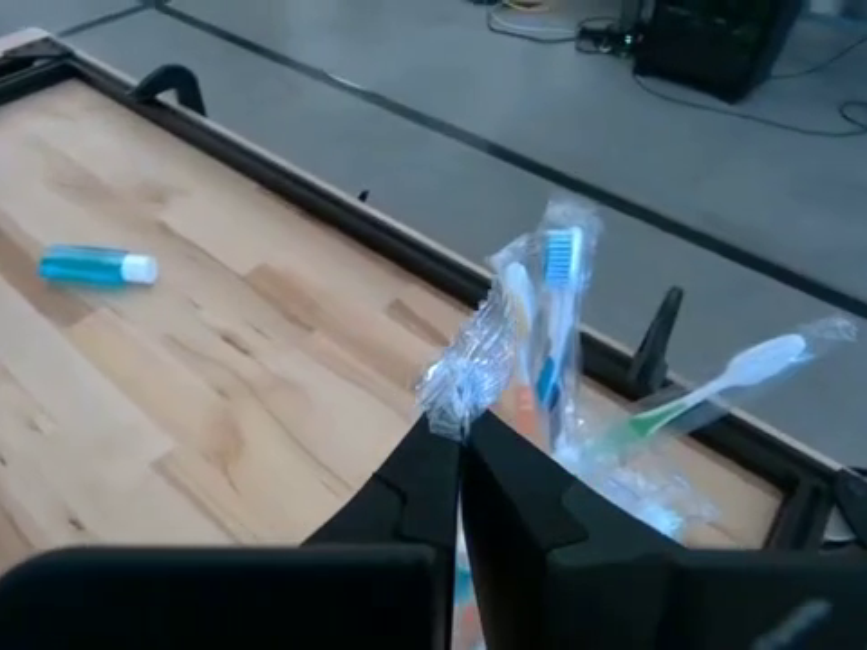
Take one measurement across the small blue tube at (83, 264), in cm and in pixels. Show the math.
Actual span ≈ 9.6 cm
Edge pixels: (40, 261), (155, 271)
Span in pixels = √((155 − 40)² + (271 − 261)²) = 115 px
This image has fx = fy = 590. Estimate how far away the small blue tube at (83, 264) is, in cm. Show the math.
Distance = focal length × actual span / span in pixels = 590 × 9.6 / 115 = 49.3 cm
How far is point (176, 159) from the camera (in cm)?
60.6
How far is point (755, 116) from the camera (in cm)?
240.3
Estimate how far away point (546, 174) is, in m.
2.129
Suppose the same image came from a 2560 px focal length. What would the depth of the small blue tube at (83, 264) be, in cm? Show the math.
Distance = focal length × actual span / span in pixels = 2560 × 9.6 / 115 = 213.7 cm
